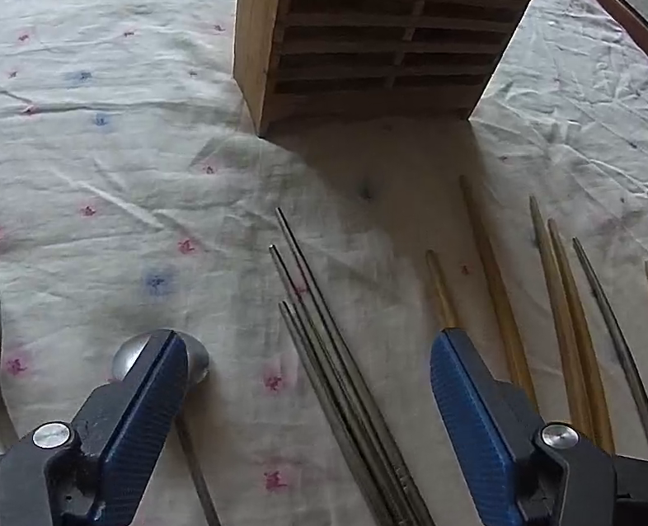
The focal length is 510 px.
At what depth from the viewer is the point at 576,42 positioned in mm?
423

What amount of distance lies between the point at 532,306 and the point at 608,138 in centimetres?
19.1

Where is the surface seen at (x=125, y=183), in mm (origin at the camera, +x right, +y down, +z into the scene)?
(-90, -35, 216)

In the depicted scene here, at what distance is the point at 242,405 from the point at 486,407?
10.6cm

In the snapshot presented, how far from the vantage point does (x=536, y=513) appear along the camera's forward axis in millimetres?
69

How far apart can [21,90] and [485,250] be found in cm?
26.1

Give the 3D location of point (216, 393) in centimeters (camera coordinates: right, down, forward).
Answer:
(-3.8, 4.7, 17.6)

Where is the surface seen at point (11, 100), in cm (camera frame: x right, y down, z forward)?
(-16.9, -8.4, 22.7)

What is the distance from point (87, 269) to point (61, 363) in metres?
0.042

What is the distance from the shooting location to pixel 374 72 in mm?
245

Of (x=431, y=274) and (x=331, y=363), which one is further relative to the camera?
(x=431, y=274)

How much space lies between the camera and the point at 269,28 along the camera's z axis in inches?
8.13

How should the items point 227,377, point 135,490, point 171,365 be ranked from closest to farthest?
point 135,490, point 171,365, point 227,377

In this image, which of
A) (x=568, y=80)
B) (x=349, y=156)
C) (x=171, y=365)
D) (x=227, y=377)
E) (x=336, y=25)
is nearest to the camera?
(x=171, y=365)

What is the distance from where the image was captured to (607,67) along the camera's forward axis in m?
0.411

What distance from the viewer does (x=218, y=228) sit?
0.704 feet

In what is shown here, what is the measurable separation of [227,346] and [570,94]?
33.3 cm

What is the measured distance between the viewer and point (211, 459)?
0.533 feet

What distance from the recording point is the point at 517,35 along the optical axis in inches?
15.44

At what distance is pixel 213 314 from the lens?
19.3cm

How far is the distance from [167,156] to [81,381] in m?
0.115

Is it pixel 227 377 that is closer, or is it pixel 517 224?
pixel 227 377

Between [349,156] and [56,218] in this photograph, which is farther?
[349,156]
